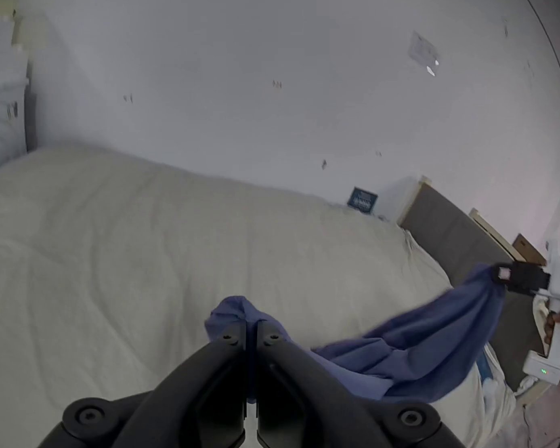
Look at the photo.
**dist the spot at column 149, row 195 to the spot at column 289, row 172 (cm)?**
Around 66.3 centimetres, point to point.

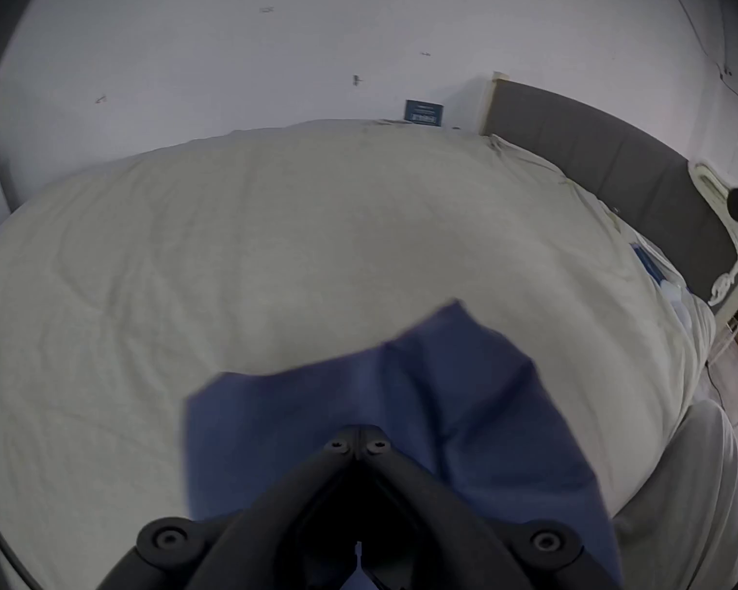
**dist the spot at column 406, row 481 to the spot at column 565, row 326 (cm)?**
Around 30.0 centimetres, point to point.

